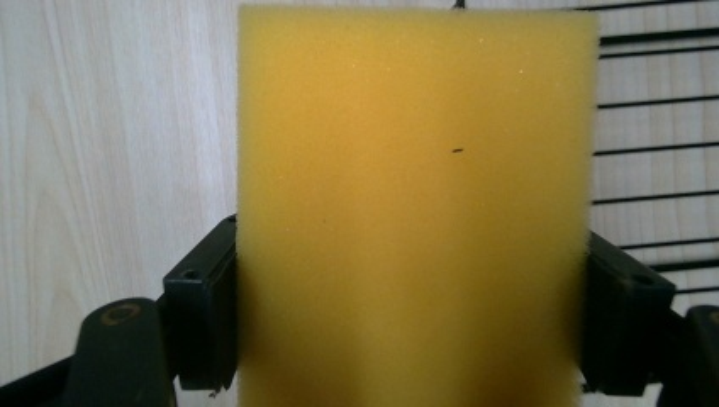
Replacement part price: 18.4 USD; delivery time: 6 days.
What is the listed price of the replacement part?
The replacement part is listed at 18.4 USD.
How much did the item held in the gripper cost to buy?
Can't tell from the photo
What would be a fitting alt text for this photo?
A yellow foam sponge between two black gripper fingers, above a pale wood-grain surface with a black wire rack at the right.
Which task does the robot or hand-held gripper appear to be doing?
It seems to be gripping a sponge, perhaps to pick it up or put it down near the wire rack.
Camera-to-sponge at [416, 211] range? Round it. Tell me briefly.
Roughly 7cm.
